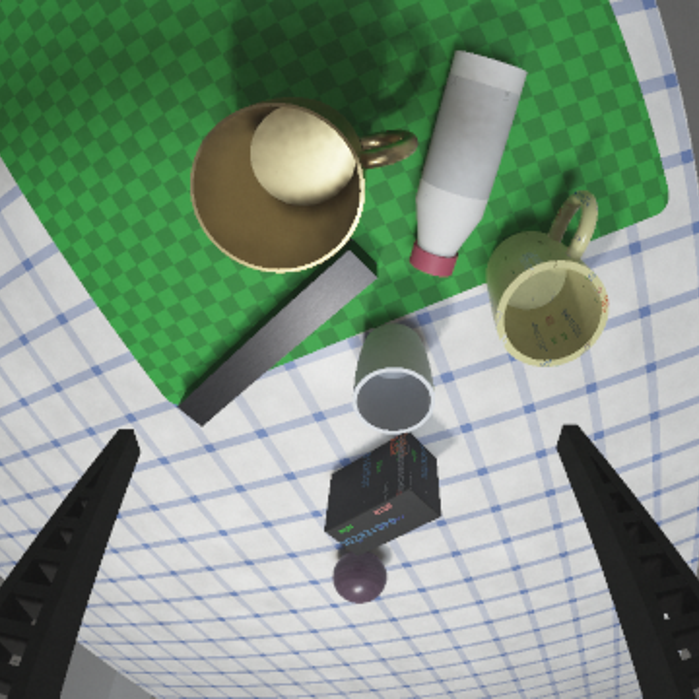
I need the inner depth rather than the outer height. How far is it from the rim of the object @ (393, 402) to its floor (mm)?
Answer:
58 millimetres
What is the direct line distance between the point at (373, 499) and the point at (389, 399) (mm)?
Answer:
84 millimetres
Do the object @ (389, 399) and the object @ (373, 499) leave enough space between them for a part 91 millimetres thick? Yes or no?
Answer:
no
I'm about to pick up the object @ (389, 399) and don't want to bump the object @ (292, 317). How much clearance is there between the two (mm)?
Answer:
33 millimetres
